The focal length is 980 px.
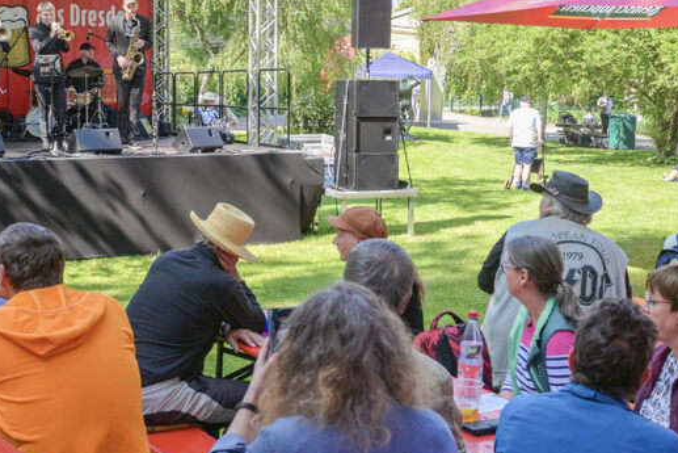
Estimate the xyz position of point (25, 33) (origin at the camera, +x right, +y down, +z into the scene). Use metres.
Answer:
(-4.40, -2.70, 13.46)

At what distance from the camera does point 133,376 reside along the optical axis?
3.02 metres

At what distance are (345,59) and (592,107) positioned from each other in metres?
11.4

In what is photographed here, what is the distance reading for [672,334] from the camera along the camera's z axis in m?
3.07

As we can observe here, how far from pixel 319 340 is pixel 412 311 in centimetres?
192

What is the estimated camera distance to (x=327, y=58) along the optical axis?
23.6m

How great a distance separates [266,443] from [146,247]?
792 centimetres

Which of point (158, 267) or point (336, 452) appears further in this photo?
point (158, 267)

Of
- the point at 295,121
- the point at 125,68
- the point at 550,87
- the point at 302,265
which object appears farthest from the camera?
the point at 295,121

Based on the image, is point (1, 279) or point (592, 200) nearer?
point (1, 279)

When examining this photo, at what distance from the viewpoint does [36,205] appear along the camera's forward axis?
896 cm

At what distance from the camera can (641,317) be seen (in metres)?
2.27

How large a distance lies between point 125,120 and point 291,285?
4.32 meters

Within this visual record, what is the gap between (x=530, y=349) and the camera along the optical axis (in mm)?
3374

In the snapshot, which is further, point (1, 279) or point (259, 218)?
point (259, 218)

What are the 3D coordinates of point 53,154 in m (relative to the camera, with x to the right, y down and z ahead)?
(-2.85, -0.72, 9.61)

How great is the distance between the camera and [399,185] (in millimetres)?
10840

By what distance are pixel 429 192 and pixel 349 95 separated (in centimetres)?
470

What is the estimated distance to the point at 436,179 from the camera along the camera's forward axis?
16973 mm

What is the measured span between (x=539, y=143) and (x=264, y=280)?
33.0 feet

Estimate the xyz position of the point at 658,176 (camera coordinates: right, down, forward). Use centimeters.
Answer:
(575, -91, 1805)

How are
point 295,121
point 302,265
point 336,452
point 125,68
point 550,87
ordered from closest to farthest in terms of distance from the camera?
point 336,452 → point 302,265 → point 125,68 → point 550,87 → point 295,121

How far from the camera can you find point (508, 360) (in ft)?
12.8
